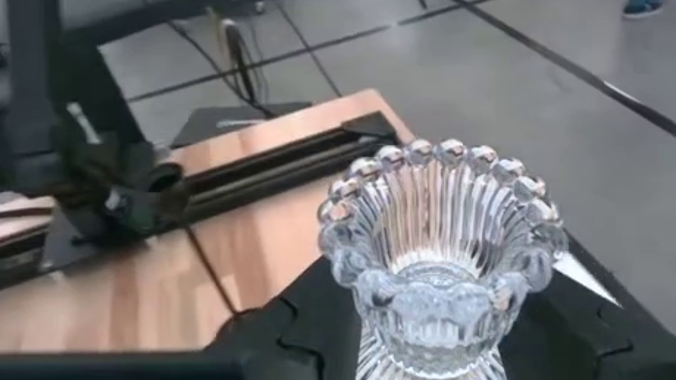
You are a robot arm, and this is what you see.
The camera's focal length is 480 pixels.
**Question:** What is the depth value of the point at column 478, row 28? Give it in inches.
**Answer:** 107.3 inches

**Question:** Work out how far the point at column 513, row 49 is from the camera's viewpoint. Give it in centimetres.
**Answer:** 248.6 centimetres

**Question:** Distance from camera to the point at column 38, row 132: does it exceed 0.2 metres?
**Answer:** yes

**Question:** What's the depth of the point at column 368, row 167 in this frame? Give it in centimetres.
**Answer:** 9.1 centimetres

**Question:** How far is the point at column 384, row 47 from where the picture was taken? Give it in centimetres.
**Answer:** 274.4 centimetres

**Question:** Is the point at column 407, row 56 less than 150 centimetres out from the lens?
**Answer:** no

